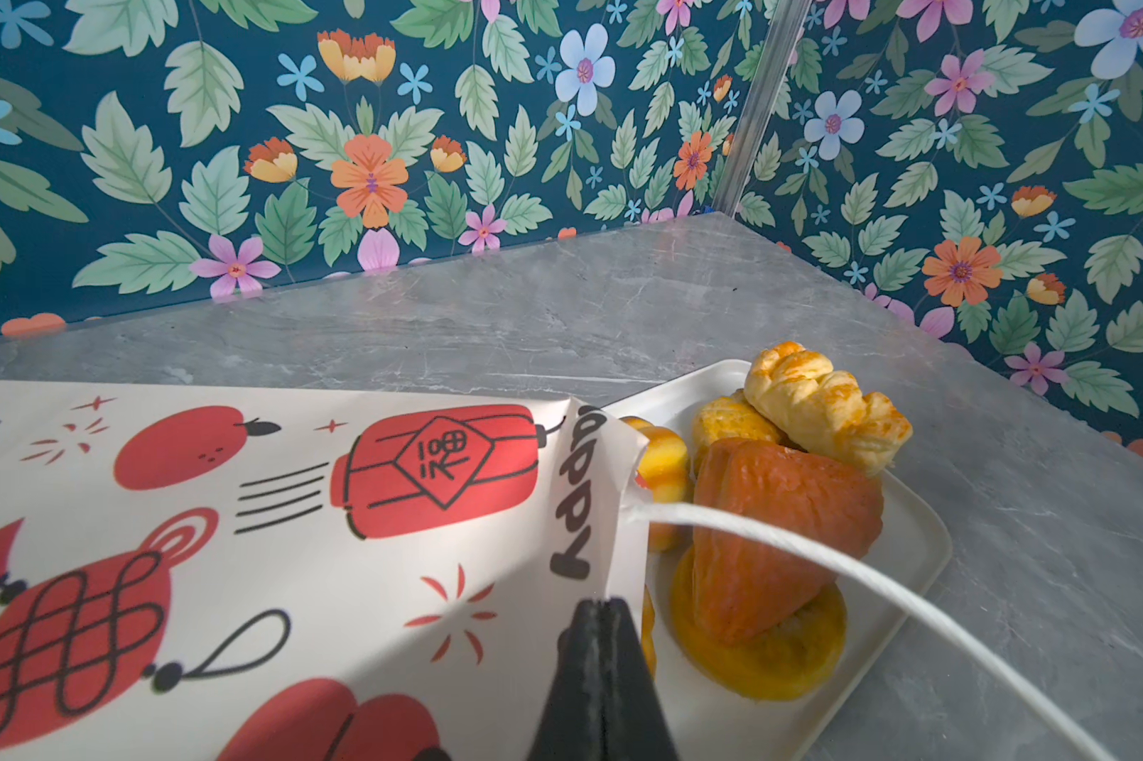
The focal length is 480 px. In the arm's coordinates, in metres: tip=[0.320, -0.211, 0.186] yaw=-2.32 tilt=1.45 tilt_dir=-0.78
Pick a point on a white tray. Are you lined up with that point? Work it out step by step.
White tray: at (933, 551)
Going straight down, the gripper lands: below the image
Offset right in the image ≈ 0.275 m
Offset up in the image ≈ 0.158 m
Image right, in the arm's axes = (cos(yaw), sin(yaw)) = (cos(-2.32), sin(-2.32)) = (-0.681, -0.732)
Image up, in the arm's axes = (-sin(yaw), cos(yaw)) = (0.732, -0.681)
Move = offset right × image right + offset up × image up = 0.275 × (-0.681, -0.732) + 0.158 × (0.732, -0.681) = (-0.072, -0.309) m
New position = tip + move = (0.320, -0.211) + (-0.072, -0.309) = (0.248, -0.520) m
Distance to move = √((-0.072)² + (-0.309)²) = 0.317 m
Lined up (within 0.02 m)? 0.317 ≥ 0.02, so no
